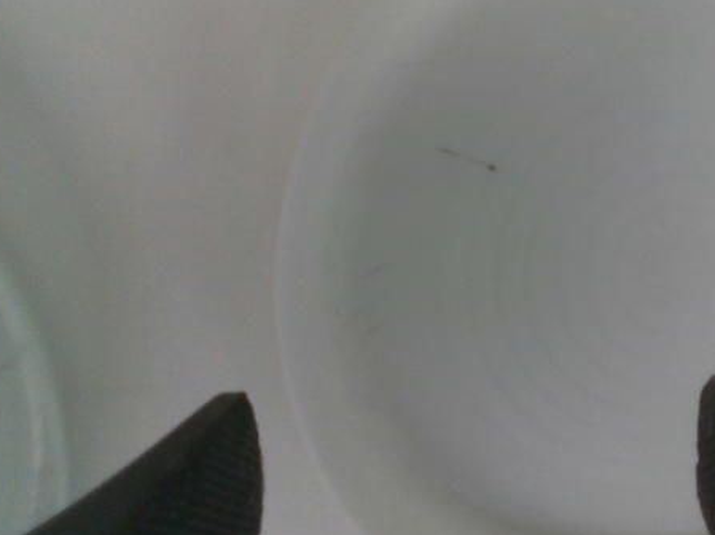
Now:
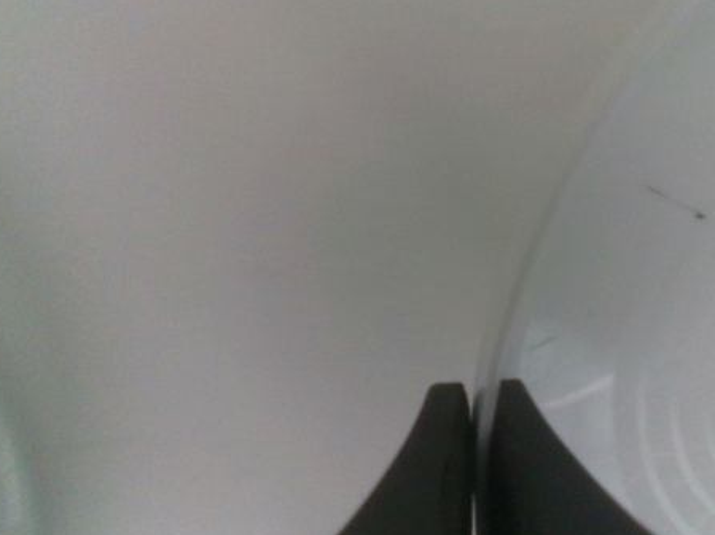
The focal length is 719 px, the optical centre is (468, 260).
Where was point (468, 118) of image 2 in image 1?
[580, 69]
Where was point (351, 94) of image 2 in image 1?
[459, 28]
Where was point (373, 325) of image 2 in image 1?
[450, 283]
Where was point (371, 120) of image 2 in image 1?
[477, 59]
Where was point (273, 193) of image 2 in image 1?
[362, 127]
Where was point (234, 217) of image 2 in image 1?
[317, 148]
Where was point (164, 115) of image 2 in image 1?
[254, 26]
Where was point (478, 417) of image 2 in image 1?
on the gripper
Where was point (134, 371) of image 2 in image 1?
[188, 306]
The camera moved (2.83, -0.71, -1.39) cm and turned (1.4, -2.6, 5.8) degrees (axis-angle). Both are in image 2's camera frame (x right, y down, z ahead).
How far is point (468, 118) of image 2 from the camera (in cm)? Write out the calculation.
Same point in image 1: (580, 69)
Lens distortion: small
Corrected for the turn = (580, 69) rotated by (-1.4, 2.6, -5.8) degrees = (594, 74)
Parallax in x = 594 - 468 = 126 px
Pixels from centre = 594 - 468 = 126 px
Depth = (focal length · move right - pixels from centre · move ahead) / parallax = (719 · 2.83 - 126 · (-1.39)) / 126 = (2034.77 - (-175.14)) / 126 = 2209.91 / 126 = 17.5 cm
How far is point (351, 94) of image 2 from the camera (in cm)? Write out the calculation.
Same point in image 1: (459, 28)
Lens distortion: small
Corrected for the turn = (459, 28) rotated by (-1.4, 2.6, -5.8) degrees = (469, 48)
Parallax in x = 469 - 351 = 118 px
Pixels from centre = 469 - 468 = 1 px
Depth = (focal length · move right - pixels from centre · move ahead) / parallax = (719 · 2.83 - 1 · (-1.39)) / 118 = (2034.77 - (-1.39)) / 118 = 2036.16 / 118 = 17.3 cm
